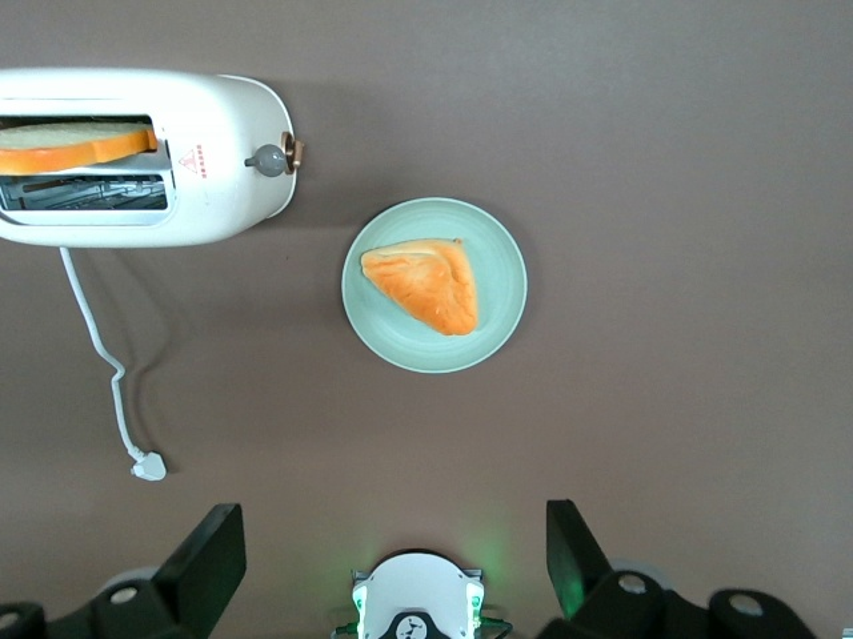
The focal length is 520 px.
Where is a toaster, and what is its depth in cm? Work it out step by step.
Pixel: (217, 176)
Edges: (151, 71), (151, 246)
Apparent size = 246 - 71 = 175 px
Real size: about 12.7 cm
Distance = focal length * real size / apparent size = 520 * 12.7 / 175 = 37.7 cm
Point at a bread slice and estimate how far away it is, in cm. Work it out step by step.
Pixel: (424, 273)
Edges: (378, 289), (475, 286)
Apparent size = sqrt((475 - 378)^2 + (289 - 286)^2) = 97 px
Real size: about 10.4 cm
Distance = focal length * real size / apparent size = 520 * 10.4 / 97 = 55.8 cm
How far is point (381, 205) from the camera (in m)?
0.543
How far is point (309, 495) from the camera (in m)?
0.687
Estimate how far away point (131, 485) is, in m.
0.681
